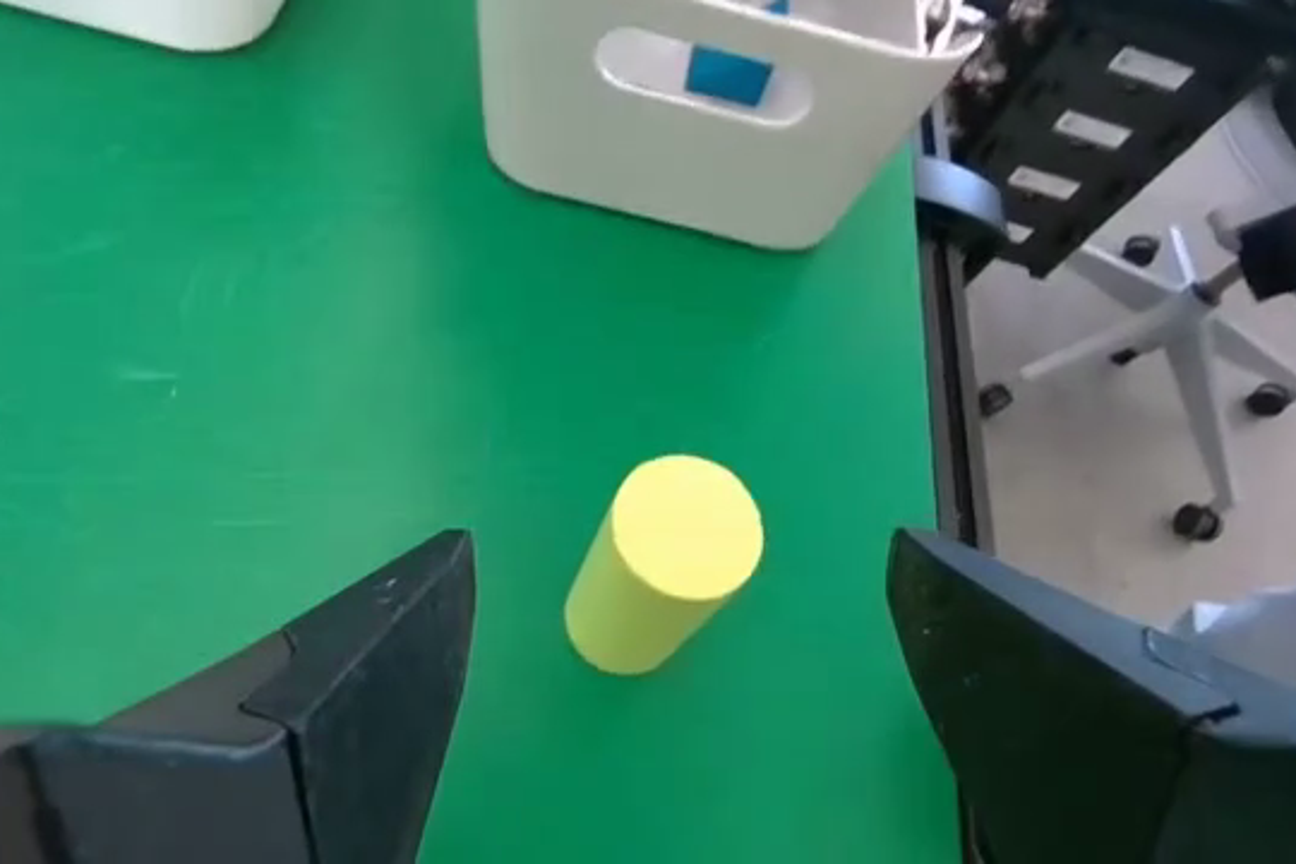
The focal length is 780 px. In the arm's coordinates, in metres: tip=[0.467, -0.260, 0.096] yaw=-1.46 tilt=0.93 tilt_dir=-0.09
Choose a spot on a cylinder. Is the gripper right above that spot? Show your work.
Cylinder: pixel (656, 565)
Where the gripper would land: (547, 717)
Gap right in the image ≈ 0.008 m
Gap up in the image ≈ 0.014 m
Image right, in the arm's axes = (cos(yaw), sin(yaw)) = (cos(-1.46), sin(-1.46)) = (0.111, -0.994)
Image up, in the arm's axes = (-sin(yaw), cos(yaw)) = (0.994, 0.111)
Move = gap right × image right + gap up × image up = 0.008 × (0.111, -0.994) + 0.014 × (0.994, 0.111) = (0.015, -0.006) m
Target = tip + move = (0.467, -0.260) + (0.015, -0.006) = (0.482, -0.266) m
Distance to move = √(0.015² + (-0.006)²) = 0.016 m
Lined up (within 0.02 m)? 0.016 < 0.02, so yes
